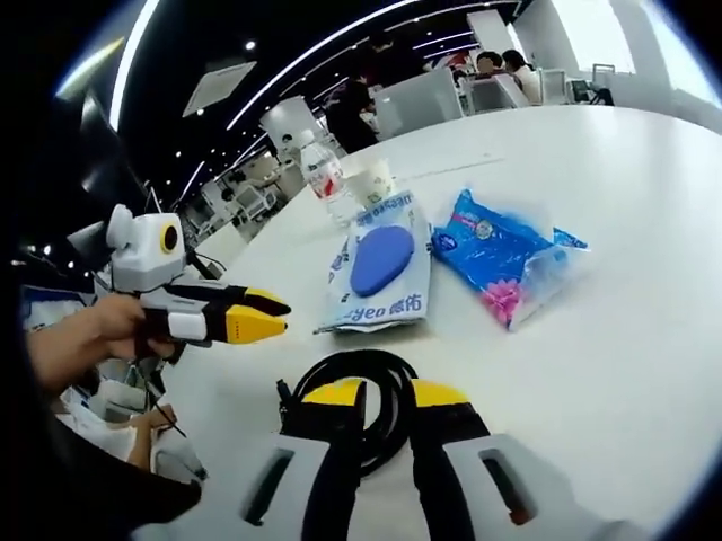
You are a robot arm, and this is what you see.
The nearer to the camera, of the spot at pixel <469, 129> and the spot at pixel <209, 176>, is the spot at pixel <469, 129>.
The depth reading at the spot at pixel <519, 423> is 11 centimetres.
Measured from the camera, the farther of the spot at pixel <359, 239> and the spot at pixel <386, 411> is the spot at pixel <359, 239>.
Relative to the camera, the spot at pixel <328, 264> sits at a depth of 34 centimetres.
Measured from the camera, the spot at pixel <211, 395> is 25 centimetres away.
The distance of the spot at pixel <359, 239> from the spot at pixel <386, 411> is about 24 centimetres.
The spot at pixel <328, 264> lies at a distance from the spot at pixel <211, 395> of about 27 centimetres.
